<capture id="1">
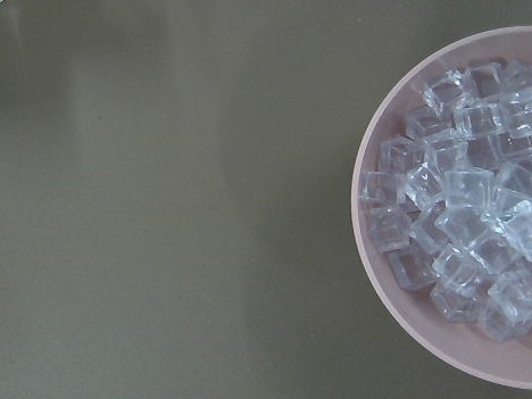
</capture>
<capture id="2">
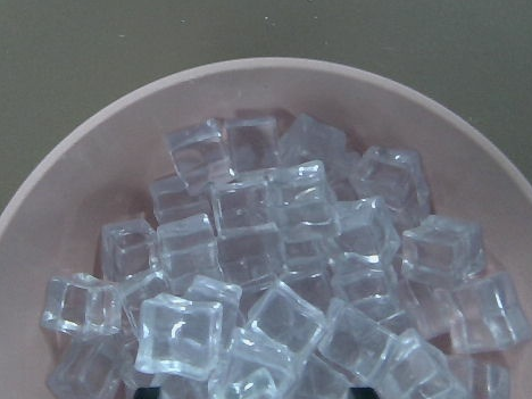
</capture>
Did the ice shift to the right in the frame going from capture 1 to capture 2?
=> No.
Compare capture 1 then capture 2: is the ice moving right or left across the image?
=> Left.
